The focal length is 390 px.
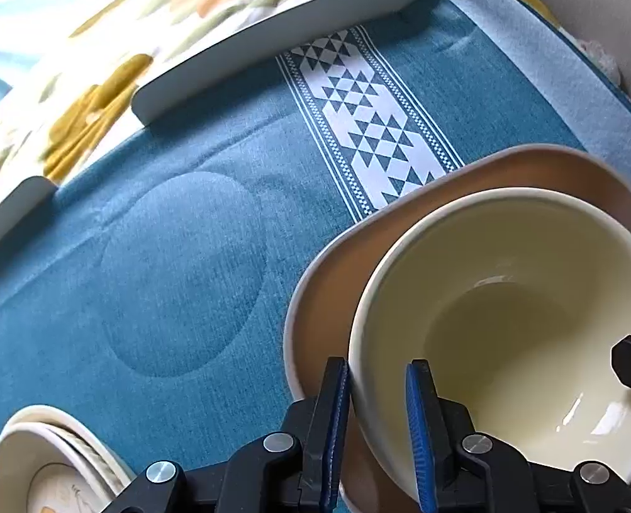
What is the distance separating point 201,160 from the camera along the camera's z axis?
25.9 centimetres

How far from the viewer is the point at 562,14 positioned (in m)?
0.537

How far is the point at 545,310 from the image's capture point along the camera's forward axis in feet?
0.426

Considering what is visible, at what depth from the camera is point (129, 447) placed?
0.197m

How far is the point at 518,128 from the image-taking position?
19.4 centimetres

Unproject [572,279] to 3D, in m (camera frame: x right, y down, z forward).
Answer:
(0.096, 0.008, 0.122)

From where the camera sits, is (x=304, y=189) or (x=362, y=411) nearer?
(x=362, y=411)

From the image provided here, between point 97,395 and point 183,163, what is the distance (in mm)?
170

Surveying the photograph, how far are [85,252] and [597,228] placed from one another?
0.321 meters

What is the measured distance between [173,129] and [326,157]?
135 mm

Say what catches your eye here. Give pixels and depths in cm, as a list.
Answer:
- cream bowl [516, 314]: 13.4 cm
- pink handled dish [328, 289]: 13.0 cm

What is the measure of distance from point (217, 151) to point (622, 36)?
668mm

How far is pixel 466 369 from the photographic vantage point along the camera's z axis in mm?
137

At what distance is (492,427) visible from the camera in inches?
4.99

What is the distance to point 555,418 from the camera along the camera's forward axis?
0.117 metres

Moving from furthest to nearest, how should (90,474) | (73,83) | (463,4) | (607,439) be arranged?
(73,83), (463,4), (90,474), (607,439)

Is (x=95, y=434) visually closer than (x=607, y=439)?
No

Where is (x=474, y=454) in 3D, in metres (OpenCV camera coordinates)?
(0.032, 0.041, 0.067)
